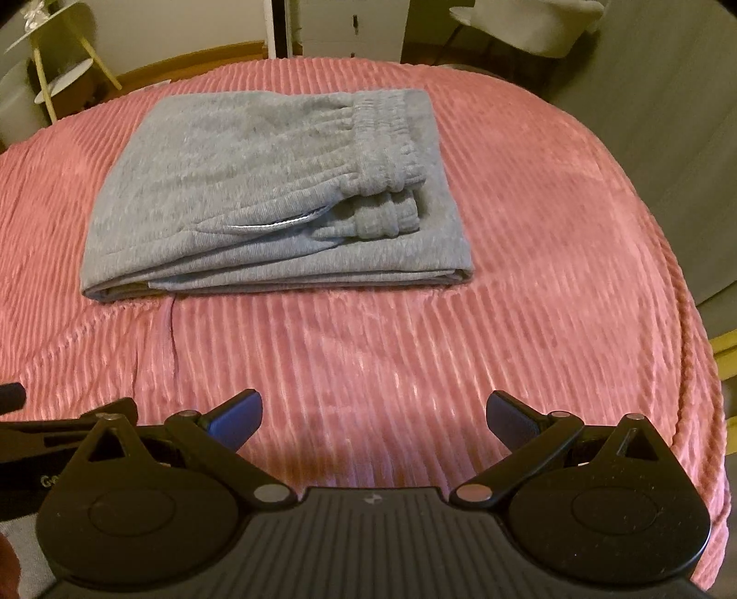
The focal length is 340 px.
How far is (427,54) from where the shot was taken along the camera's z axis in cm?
119.3

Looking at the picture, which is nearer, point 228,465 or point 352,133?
point 228,465

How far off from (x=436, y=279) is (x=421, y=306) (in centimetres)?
2.7

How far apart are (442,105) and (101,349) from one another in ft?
1.623

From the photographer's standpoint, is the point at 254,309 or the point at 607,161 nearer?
the point at 254,309

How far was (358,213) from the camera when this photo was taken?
0.869 feet

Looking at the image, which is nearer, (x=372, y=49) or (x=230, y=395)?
(x=230, y=395)

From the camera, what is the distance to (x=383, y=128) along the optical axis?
0.270 meters

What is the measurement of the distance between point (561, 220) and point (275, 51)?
1539mm

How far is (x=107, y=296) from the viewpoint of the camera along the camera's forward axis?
25.4 cm

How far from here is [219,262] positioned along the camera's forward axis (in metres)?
0.242

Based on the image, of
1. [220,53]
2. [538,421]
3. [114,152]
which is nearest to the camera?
[538,421]

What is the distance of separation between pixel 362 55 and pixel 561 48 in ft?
2.627

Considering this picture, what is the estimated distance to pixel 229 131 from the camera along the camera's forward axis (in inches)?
12.09

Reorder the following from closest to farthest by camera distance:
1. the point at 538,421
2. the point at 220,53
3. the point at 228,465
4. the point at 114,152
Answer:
the point at 228,465, the point at 538,421, the point at 114,152, the point at 220,53

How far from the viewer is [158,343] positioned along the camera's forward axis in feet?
0.810

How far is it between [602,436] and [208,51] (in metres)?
2.063

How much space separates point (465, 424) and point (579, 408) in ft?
0.376

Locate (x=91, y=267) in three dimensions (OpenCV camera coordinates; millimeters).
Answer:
(-252, -37, 224)

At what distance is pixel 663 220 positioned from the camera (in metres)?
0.808

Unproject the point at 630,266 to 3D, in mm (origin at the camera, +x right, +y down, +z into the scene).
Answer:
(314, -52, 337)

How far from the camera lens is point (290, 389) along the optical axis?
0.815ft

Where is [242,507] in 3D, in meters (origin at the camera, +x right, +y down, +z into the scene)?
(-0.026, 0.038, 0.054)
